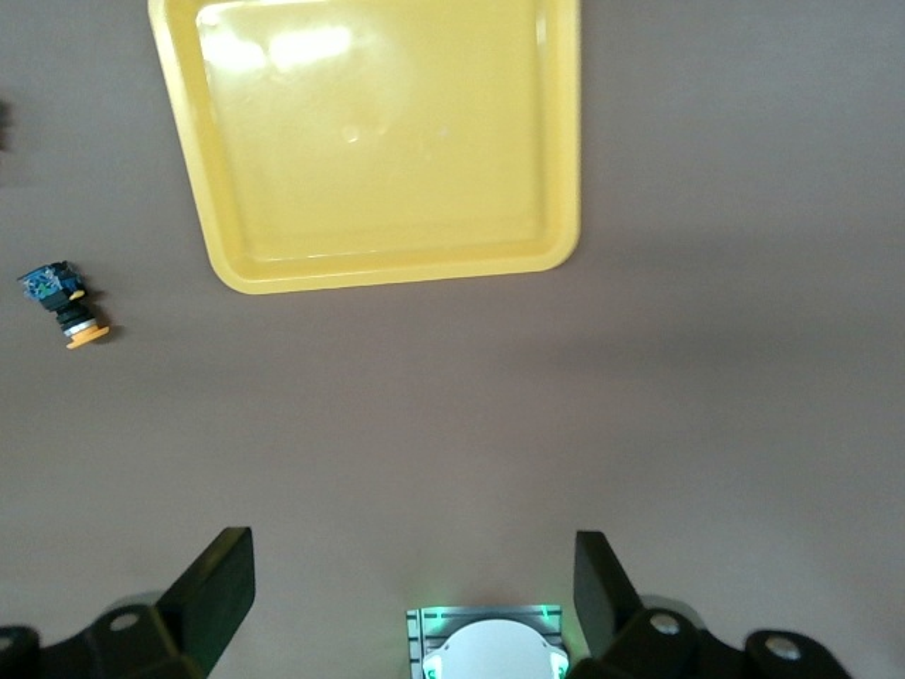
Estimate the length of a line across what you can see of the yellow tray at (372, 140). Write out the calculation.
True size ~ 33.8 cm
Opposite edges: (183, 146), (577, 146)
Apparent size = 577 - 183 = 394 px
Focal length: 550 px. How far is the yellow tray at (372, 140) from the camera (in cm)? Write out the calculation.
Distance = focal length * true size / apparent size = 550 * 33.8 / 394 = 47.2 cm
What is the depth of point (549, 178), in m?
0.498
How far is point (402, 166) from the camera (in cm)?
49.3
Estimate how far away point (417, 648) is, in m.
0.709
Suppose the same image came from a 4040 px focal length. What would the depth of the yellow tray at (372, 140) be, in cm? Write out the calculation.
Distance = focal length * true size / apparent size = 4040 * 33.8 / 394 = 346.6 cm
